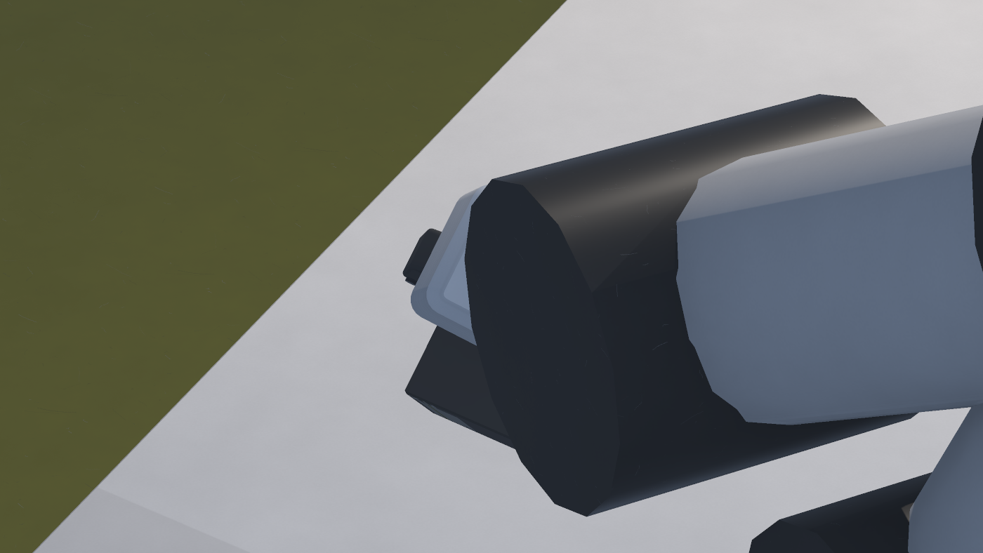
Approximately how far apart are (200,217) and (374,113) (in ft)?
0.707

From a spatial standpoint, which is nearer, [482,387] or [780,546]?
[780,546]

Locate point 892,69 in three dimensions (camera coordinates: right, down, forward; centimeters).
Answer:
(19.5, -10.1, 163.6)

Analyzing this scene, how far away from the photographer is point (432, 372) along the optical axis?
4.064 ft

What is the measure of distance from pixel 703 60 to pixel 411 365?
0.950 ft

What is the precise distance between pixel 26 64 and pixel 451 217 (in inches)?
73.86

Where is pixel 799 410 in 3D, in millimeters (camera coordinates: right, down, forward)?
(86, 37, 937)

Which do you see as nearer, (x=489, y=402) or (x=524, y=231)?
(x=524, y=231)

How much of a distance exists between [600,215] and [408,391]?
30.3 cm

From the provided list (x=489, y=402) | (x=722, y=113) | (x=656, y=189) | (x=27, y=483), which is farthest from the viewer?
(x=27, y=483)

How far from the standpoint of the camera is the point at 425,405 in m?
1.249

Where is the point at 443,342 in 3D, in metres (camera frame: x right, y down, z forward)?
(-0.018, 0.024, 1.241)

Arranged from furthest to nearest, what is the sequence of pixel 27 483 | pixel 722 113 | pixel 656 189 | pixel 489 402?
pixel 27 483, pixel 722 113, pixel 489 402, pixel 656 189

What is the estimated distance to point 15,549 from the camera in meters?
2.414

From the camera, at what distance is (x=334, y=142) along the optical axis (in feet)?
9.424

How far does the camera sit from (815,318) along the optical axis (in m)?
0.892

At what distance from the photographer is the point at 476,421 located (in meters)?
1.226

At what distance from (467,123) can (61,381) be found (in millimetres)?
1050

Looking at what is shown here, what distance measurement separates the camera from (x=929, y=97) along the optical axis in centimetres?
161.4

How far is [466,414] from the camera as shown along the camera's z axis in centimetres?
122.9

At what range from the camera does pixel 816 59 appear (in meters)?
1.645

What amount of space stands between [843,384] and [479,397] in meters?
0.340

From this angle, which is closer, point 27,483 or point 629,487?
point 629,487
